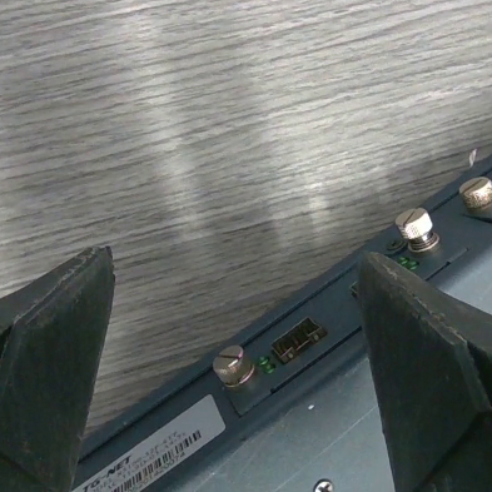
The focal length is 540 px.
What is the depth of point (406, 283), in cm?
11.3
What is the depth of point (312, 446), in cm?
13.1
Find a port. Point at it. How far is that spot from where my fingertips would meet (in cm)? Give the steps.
Where the fingertips would meet: pixel (233, 259), depth ≈ 14.9 cm
Port: pixel (307, 332), depth ≈ 14.9 cm
Ahead = object depth - fingertip depth = 14.9 - 14.9 = 0.0 cm
Right of the fingertips ≈ 2.0 cm
Down from the fingertips ≈ 2.0 cm
Distance = sqrt(ahead^2 + right^2 + down^2) = sqrt(0.0^2 + 2.0^2 + 2.0^2) = 2.8 cm
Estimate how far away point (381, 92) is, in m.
0.181
